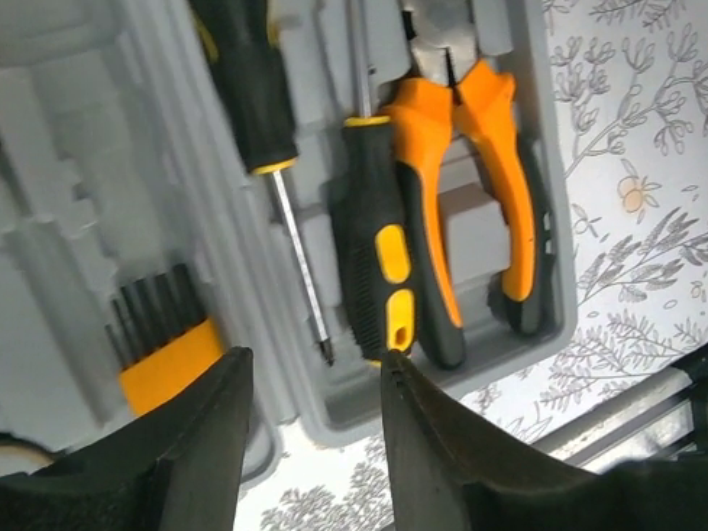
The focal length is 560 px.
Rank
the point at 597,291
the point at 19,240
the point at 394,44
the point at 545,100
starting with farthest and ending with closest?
the point at 597,291
the point at 545,100
the point at 394,44
the point at 19,240

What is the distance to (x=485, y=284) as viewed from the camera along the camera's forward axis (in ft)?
0.749

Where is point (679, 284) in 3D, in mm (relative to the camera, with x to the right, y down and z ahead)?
(160, 9, 282)

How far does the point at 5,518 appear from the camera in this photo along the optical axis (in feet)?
0.132

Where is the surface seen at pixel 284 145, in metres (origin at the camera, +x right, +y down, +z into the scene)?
(-0.022, -0.037, 0.174)

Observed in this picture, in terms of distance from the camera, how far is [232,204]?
180 mm

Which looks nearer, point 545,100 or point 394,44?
point 394,44

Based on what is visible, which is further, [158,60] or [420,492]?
[158,60]

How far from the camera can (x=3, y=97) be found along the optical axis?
15.1 centimetres

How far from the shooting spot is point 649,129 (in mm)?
253

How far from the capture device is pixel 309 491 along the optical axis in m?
0.233

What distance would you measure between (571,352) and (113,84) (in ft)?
0.727

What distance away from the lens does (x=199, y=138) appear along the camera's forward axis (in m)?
0.172

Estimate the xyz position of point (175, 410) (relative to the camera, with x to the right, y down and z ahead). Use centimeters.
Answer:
(-3.2, 2.6, 9.7)

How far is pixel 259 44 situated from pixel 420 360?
12.7 cm

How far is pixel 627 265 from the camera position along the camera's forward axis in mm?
267

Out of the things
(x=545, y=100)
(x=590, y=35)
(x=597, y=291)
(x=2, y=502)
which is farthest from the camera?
(x=597, y=291)

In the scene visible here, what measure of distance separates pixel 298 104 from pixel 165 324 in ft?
0.275

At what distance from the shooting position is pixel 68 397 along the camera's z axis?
0.173 m

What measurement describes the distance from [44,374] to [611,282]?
0.238 meters

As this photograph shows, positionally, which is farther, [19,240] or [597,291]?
[597,291]

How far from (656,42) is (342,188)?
15.7cm

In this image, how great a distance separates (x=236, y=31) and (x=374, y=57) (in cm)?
4.5
